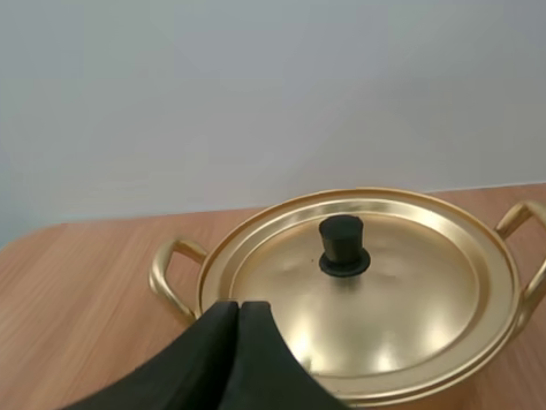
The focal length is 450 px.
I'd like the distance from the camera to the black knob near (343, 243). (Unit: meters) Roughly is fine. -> It's roughly 0.22 m from the lens.
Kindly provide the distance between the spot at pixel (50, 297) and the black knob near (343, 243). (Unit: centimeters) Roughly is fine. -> ~29 cm
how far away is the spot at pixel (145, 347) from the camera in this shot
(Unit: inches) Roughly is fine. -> I'd estimate 12 in.
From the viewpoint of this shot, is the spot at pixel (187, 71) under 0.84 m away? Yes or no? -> yes
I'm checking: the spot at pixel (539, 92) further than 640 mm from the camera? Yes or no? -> no
